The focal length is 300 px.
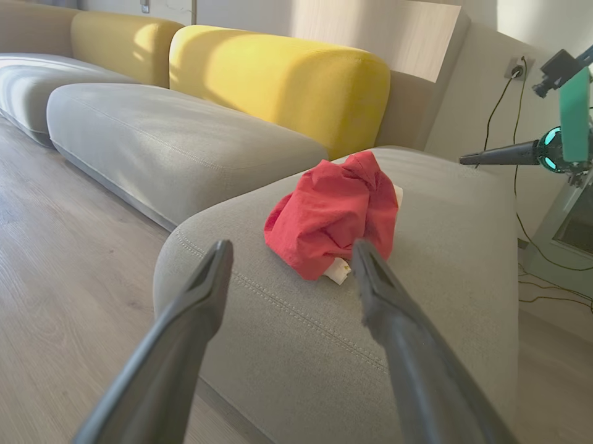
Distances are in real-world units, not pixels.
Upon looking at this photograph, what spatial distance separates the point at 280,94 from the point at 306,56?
0.553 ft

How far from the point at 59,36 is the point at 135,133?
1.937 meters

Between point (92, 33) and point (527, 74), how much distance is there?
245.4 cm

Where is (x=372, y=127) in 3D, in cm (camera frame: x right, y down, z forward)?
(30.7, -38.4, 121.3)

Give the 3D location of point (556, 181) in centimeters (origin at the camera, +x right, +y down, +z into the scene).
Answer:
(103.9, -16.2, 116.8)

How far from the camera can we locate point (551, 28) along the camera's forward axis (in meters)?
1.083

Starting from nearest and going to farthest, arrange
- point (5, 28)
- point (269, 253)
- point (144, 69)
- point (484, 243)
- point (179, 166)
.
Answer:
point (269, 253) → point (484, 243) → point (179, 166) → point (144, 69) → point (5, 28)

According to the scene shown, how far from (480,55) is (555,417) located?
1.307 meters

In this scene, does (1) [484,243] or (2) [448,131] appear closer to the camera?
(1) [484,243]

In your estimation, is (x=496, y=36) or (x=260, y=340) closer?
(x=260, y=340)

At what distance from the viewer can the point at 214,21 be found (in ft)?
5.430

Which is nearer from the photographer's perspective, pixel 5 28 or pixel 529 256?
pixel 529 256

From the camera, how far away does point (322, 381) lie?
0.350 m

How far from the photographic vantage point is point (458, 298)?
0.404 m

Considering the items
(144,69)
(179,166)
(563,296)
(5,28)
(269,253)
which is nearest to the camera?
(269,253)

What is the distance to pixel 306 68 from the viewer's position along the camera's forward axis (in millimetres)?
1095

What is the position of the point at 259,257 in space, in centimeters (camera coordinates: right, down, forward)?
(-5.4, 5.1, 43.6)

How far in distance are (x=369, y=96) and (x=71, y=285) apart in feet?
3.639

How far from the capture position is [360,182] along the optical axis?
1.346ft

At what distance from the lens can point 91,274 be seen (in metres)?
0.818

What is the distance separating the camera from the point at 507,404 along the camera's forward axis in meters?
0.325

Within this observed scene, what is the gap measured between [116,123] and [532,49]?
1.572 meters

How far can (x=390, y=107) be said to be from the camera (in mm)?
1263
